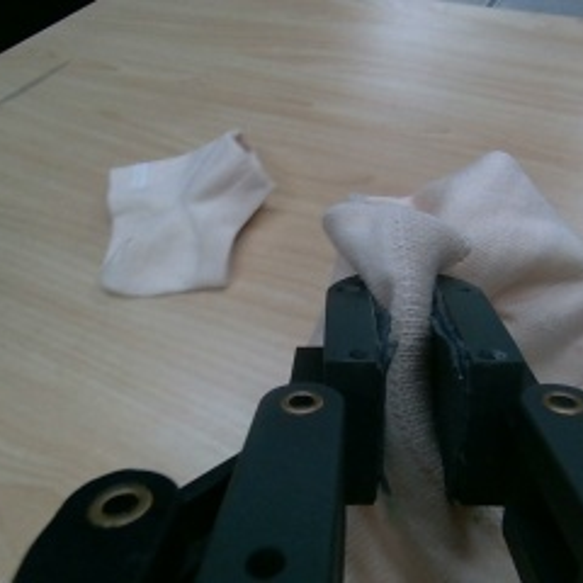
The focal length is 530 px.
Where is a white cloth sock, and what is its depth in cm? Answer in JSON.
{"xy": [185, 200], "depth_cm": 27.8}
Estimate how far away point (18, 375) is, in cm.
23.4
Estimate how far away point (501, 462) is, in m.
0.076
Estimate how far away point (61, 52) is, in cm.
44.9
